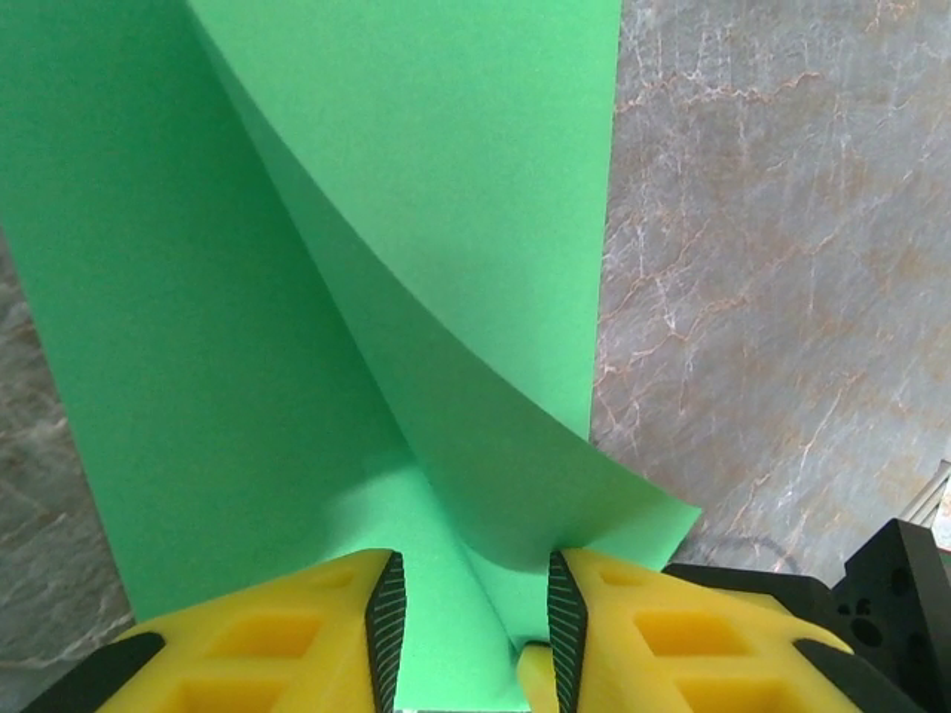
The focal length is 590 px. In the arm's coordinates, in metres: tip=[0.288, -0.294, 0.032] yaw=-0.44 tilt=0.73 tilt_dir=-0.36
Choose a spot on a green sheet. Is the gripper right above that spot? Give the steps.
Green sheet: pixel (329, 364)
Where the gripper would land: (406, 518)
Gap right in the picture ≈ -0.011 m
Gap up in the picture ≈ 0.035 m
Picture right, in the arm's axes = (cos(yaw), sin(yaw)) = (cos(-0.44), sin(-0.44)) = (0.905, -0.426)
Picture up, in the arm's axes = (-sin(yaw), cos(yaw)) = (0.426, 0.905)
Move = gap right × picture right + gap up × picture up = -0.011 × (0.905, -0.426) + 0.035 × (0.426, 0.905) = (0.005, 0.036) m
New position = tip + move = (0.288, -0.294) + (0.005, 0.036) = (0.293, -0.258) m
Distance to move = √(0.005² + 0.036²) = 0.036 m
Lined up (within 0.02 m)? 0.036 ≥ 0.02, so no
